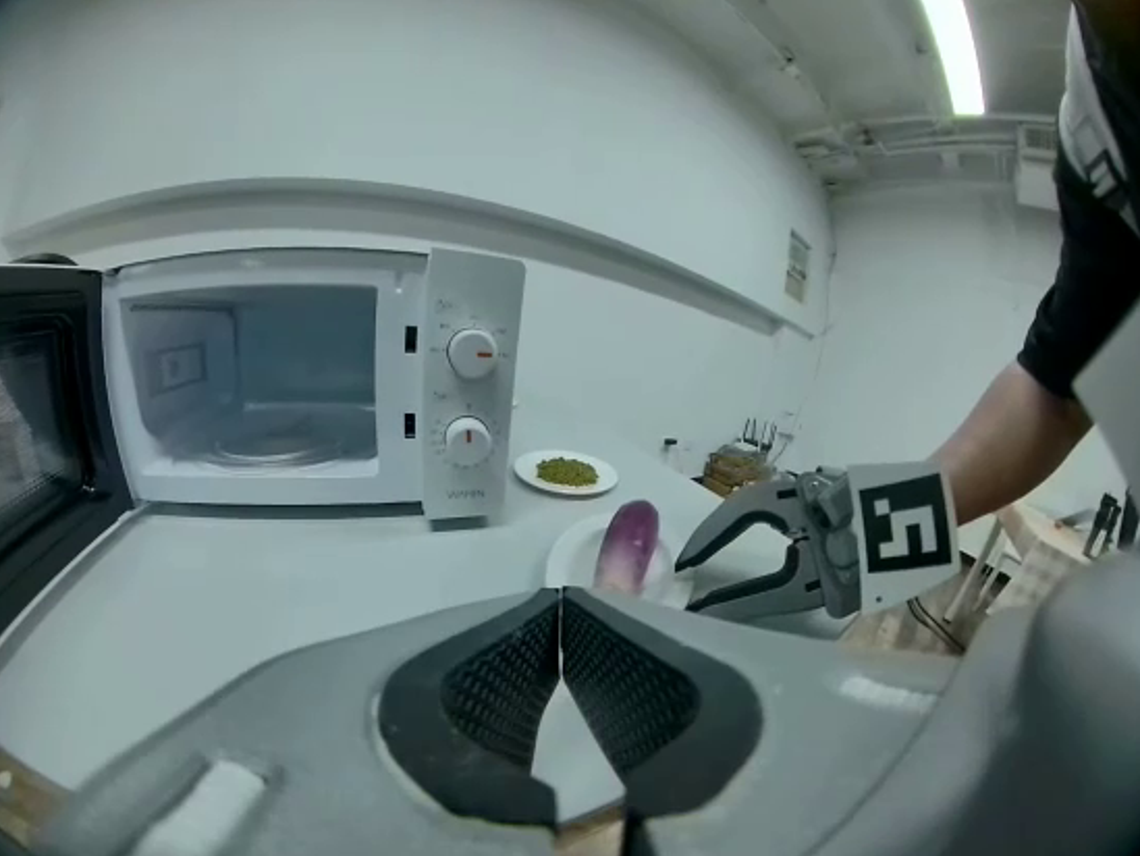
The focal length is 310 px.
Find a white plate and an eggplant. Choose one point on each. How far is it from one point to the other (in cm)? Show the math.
White plate: at (526, 468), depth ≈ 45.8 cm
Eggplant: at (634, 530), depth ≈ 25.8 cm
Gap in the image plane ≈ 12.0 cm
Depth gap = 45.8 - 25.8 = 20.0 cm
Total distance = sqrt(gap in the image plane^2 + depth gap^2) = sqrt(12.0^2 + 20.0^2) = 23.3 cm
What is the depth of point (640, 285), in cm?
161.2
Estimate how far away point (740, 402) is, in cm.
233.1
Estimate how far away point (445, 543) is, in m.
0.280
